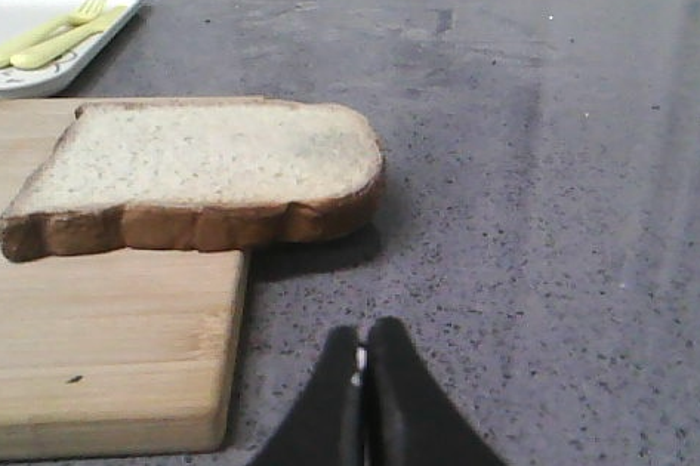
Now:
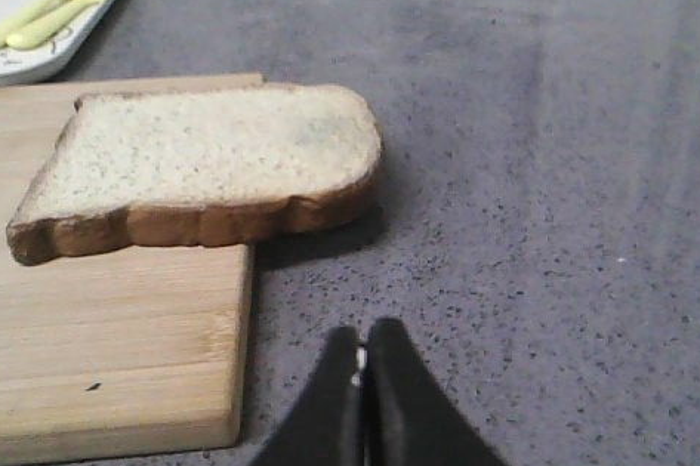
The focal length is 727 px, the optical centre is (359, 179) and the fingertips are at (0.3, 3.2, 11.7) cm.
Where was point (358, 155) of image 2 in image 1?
[359, 168]
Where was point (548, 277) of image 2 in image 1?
[549, 299]
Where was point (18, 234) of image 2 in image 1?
[9, 227]
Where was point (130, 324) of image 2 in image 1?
[118, 321]
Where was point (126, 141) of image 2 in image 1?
[125, 146]
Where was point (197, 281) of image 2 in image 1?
[189, 283]
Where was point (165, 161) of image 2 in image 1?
[163, 166]
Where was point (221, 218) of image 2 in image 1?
[218, 221]
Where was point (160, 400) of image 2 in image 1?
[144, 394]
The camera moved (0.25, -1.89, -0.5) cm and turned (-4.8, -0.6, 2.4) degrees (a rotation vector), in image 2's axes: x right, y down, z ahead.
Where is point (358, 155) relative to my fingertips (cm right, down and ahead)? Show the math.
Same point in image 1: (359, 168)
Lens distortion: small
Corrected for the turn = (359, 168) rotated by (4.8, 0.6, -2.4) degrees = (365, 107)
Shift in y = 107 − 155 = -48 px
Pixels from centre = 107 − 179 = -72 px
Depth = (focal length × move down − pixels from centre × move ahead) ÷ shift = (727 × (-1.89) − (-72) × (-0.5)) ÷ (-48) = (-1374.03 − 36) ÷ (-48) = -1410.03 ÷ (-48) = 29.4 cm
Right of the camera = (x − centre x) × depth ÷ focal length = (358 − 359) × 29.4 ÷ 727 = 0.0 cm
Down from the camera = (y − centre y) × depth ÷ focal length = (155 − 179) × 29.4 ÷ 727 = -1.0 cm
From the fingertips = (right, down, depth) − fingertips = (0.0, -1.0, 29.4) − (0.3, 3.2, 11.7) = (-0.3, -4.2, 17.7) cm
If I closed now, would that point be between the fingertips? no
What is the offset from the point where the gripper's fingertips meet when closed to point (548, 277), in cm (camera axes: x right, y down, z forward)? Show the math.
Same point in image 1: (549, 299)
Lens distortion: small
Corrected for the turn = (549, 299) rotated by (4.8, 0.6, -2.4) degrees = (559, 229)
Shift in y = 229 − 277 = -48 px
Pixels from centre = 229 − 179 = 50 px
Depth = (focal length × move down − pixels from centre × move ahead) ÷ shift = (727 × (-1.89) − 50 × (-0.5)) ÷ (-48) = (-1374.03 − (-25)) ÷ (-48) = -1349.03 ÷ (-48) = 28.1 cm
Right of the camera = (x − centre x) × depth ÷ focal length = (548 − 359) × 28.1 ÷ 727 = 7.3 cm
Down from the camera = (y − centre y) × depth ÷ focal length = (277 − 179) × 28.1 ÷ 727 = 3.8 cm
From the fingertips = (right, down, depth) − fingertips = (7.3, 3.8, 28.1) − (0.3, 3.2, 11.7) = (7.0, 0.6, 16.4) cm
If I closed now, would that point be between the fingertips? no
